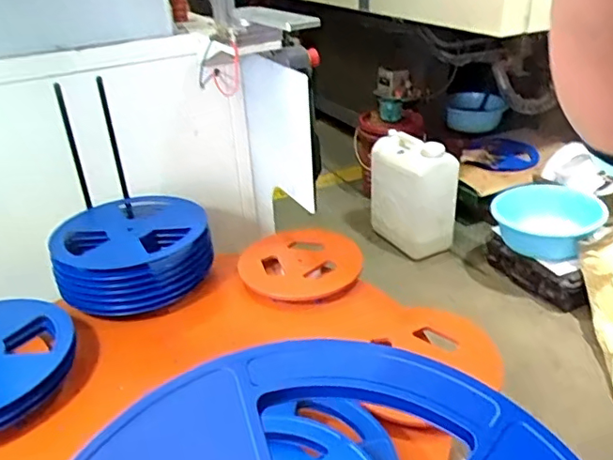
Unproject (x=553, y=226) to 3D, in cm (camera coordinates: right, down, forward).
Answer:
(78.5, -1.0, 177.8)

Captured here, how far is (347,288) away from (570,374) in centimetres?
86.4

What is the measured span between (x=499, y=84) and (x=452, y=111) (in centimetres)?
22.6

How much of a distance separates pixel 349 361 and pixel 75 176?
109.9cm

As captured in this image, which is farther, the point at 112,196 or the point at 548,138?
the point at 548,138

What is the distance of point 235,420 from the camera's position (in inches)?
12.78

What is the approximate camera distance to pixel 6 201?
1212mm

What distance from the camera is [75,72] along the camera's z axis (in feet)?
3.888

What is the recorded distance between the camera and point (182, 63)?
4.124ft

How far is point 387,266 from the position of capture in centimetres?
197.7

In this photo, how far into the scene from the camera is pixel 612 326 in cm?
156.9

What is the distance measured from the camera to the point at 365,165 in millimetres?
2467

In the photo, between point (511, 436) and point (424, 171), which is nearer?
point (511, 436)

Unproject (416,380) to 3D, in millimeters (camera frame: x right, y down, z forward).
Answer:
(65, 90, 333)

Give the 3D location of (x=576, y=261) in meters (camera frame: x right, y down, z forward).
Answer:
(0.831, 0.097, 1.718)

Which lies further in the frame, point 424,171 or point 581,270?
point 424,171

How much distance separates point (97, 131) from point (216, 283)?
0.443 m

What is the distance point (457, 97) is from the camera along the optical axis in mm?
2522

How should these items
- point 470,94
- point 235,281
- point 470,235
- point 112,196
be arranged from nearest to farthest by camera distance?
point 235,281 < point 112,196 < point 470,235 < point 470,94

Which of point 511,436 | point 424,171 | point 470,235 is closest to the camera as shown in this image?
point 511,436

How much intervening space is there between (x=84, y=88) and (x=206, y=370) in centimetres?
104.3

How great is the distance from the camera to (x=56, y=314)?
1.051 m

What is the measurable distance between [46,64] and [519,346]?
147.7cm
